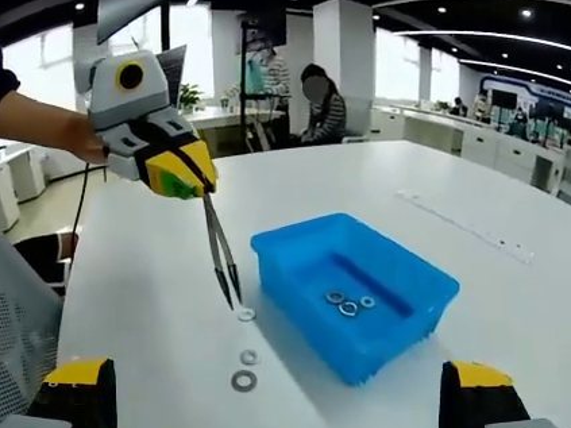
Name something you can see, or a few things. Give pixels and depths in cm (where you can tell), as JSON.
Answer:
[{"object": "table washers", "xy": [242, 380], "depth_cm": 18.5}, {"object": "tweezers", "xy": [219, 246]}, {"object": "container", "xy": [361, 344], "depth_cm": 15.7}]

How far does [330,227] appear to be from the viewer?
1.058 ft

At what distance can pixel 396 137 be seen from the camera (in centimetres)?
309.2

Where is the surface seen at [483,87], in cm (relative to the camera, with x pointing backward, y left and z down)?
(-507.9, -469.7, -313.5)

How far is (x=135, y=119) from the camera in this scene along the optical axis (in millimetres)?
229

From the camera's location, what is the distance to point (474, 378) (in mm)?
72

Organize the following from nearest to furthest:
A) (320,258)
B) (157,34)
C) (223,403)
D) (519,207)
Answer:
(223,403) < (320,258) < (519,207) < (157,34)

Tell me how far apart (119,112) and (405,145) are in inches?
42.41

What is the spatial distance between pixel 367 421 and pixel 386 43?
5.937 meters

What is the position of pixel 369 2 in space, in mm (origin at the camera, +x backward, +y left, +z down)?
(-3519, -1344, -3461)

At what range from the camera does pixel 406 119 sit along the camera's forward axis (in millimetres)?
2875

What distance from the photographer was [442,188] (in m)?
0.590

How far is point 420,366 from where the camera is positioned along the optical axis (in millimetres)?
188

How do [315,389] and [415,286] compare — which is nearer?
[315,389]

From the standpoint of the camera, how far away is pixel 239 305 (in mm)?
262

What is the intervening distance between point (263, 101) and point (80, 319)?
2359mm

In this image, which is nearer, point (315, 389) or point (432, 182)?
point (315, 389)

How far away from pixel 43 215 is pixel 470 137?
437.4cm
